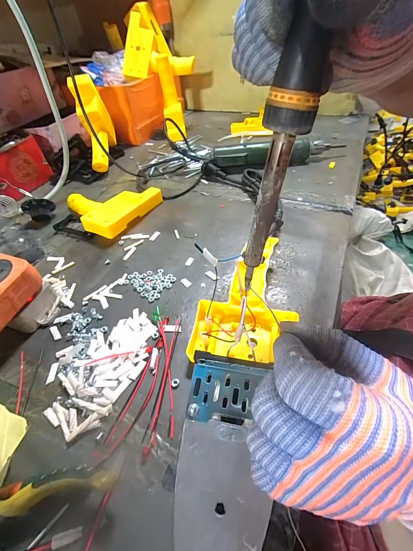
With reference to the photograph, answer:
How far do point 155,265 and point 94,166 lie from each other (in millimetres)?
318

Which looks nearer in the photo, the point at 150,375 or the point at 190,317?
the point at 150,375

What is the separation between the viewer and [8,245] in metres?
0.398

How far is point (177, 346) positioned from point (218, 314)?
5.3cm

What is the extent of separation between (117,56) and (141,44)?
0.278ft

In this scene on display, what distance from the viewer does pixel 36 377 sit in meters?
0.262

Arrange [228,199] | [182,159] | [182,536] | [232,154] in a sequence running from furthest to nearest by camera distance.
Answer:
[182,159] → [232,154] → [228,199] → [182,536]

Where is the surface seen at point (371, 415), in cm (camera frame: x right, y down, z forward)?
(6.8, 5.8, 10.7)

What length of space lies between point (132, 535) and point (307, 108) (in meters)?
0.281

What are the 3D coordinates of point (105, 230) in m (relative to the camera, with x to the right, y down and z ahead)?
(-0.146, -0.064, 0.374)

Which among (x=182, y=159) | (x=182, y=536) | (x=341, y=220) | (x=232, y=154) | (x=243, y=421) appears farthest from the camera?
(x=182, y=159)

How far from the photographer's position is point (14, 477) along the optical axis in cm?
20.9

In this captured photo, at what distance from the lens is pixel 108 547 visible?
17.7 cm

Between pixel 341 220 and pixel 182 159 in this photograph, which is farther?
pixel 182 159

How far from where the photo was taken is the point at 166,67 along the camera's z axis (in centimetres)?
58.0

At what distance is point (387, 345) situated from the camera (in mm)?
279

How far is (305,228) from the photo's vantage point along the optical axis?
0.376 m

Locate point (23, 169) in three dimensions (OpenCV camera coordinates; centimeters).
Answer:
(-35.6, -20.5, 50.6)

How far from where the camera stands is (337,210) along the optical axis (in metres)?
0.396

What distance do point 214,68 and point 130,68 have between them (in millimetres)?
229

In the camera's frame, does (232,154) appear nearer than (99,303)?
No

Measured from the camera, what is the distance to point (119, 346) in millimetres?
270

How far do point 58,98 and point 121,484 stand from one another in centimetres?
77.4
